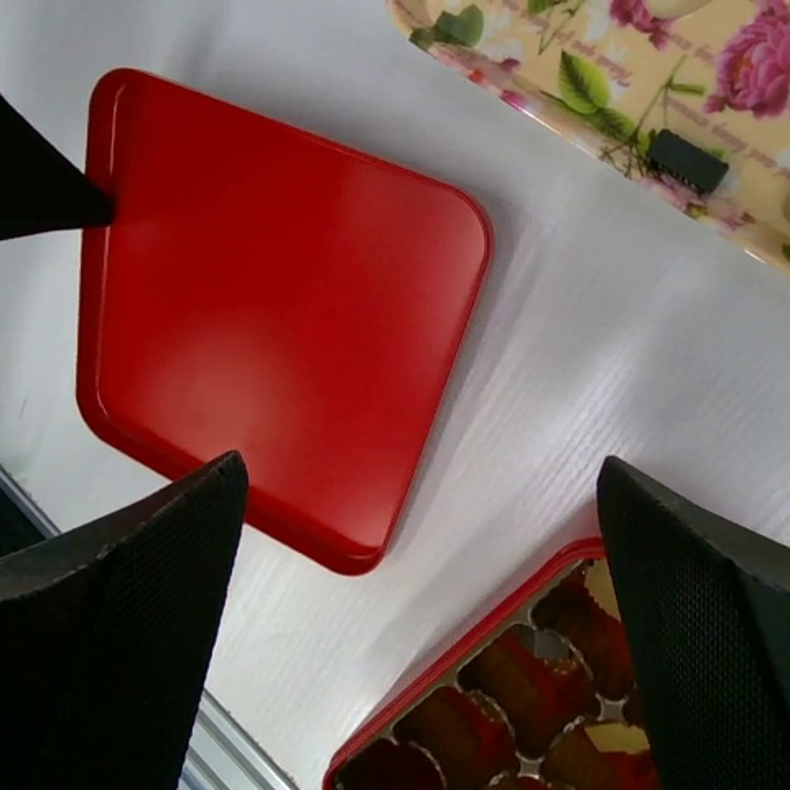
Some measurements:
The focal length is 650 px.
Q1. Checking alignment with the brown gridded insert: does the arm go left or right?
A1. right

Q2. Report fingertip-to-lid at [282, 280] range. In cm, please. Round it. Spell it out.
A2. seventeen centimetres

